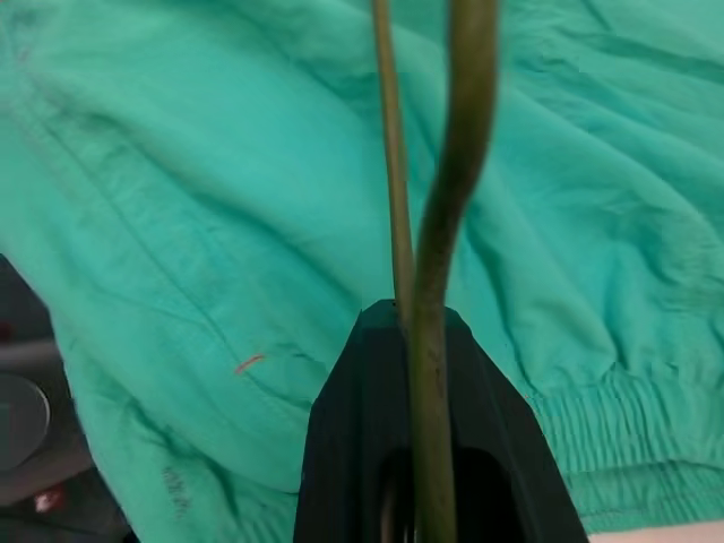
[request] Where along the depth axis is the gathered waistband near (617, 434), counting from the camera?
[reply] roughly 122mm
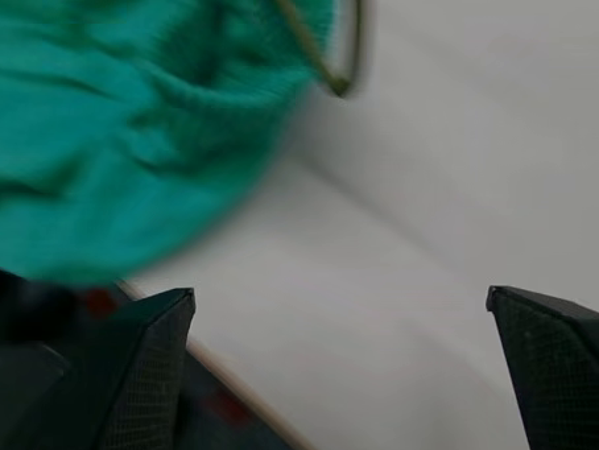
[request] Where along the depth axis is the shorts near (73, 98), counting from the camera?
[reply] roughly 179mm
